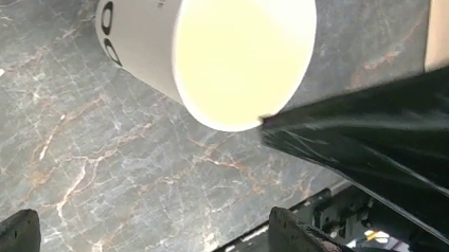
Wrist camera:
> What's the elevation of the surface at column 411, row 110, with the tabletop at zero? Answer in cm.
21.7 centimetres
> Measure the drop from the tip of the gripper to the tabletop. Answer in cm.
16.4 centimetres
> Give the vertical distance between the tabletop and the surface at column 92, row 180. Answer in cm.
0.0 centimetres
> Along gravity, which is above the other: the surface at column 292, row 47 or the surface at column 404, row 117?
The surface at column 404, row 117
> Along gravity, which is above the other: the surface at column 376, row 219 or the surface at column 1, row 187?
The surface at column 376, row 219
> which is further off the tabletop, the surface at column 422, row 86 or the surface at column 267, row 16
The surface at column 422, row 86
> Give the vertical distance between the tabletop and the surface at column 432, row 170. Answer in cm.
21.6 centimetres
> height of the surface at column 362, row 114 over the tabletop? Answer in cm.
20.3 centimetres
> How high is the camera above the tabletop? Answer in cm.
27.6 centimetres
